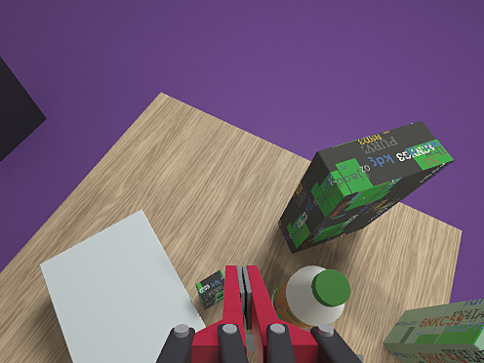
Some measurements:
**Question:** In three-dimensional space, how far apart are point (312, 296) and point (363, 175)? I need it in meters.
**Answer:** 0.12

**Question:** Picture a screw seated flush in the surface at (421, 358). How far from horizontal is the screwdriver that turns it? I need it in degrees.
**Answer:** 0

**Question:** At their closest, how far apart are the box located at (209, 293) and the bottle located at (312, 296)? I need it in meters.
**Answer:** 0.06

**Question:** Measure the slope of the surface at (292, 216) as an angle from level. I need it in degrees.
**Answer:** 90

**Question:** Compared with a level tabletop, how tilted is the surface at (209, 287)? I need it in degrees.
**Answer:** 0

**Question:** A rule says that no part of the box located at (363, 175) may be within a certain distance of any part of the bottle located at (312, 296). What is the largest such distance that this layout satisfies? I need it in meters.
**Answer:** 0.04

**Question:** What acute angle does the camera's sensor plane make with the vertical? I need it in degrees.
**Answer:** 63

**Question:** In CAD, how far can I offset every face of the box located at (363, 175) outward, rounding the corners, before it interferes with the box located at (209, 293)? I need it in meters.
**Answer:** 0.11

